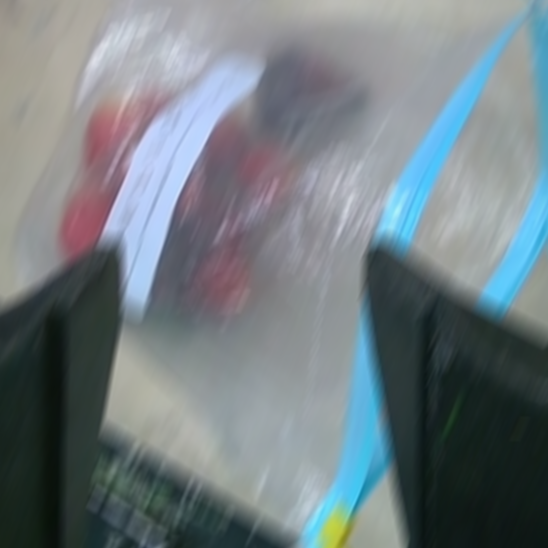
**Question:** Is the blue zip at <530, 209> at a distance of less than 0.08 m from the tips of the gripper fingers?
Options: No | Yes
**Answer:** No

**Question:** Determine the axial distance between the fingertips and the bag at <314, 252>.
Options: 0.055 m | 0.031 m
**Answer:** 0.055 m

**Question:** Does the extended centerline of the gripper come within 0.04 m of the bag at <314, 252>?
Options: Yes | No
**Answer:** No

